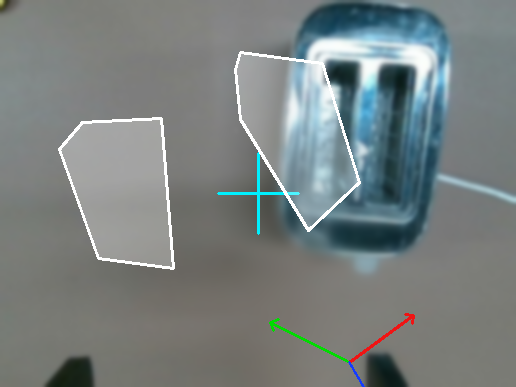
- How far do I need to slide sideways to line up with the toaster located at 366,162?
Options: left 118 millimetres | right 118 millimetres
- right 118 millimetres
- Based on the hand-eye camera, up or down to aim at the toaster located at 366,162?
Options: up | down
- up
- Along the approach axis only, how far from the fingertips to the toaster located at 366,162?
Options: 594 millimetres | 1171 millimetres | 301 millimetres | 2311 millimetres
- 301 millimetres
